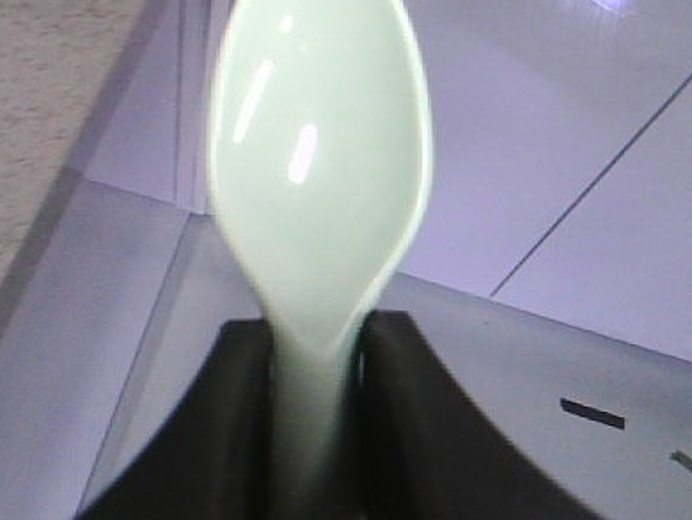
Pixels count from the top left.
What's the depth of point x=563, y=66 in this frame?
About 30 inches
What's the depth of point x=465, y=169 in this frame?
About 37 inches
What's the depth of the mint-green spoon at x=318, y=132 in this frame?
About 5 inches
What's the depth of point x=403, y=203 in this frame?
About 5 inches
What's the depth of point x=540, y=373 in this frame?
About 53 inches
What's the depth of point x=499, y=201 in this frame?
About 39 inches
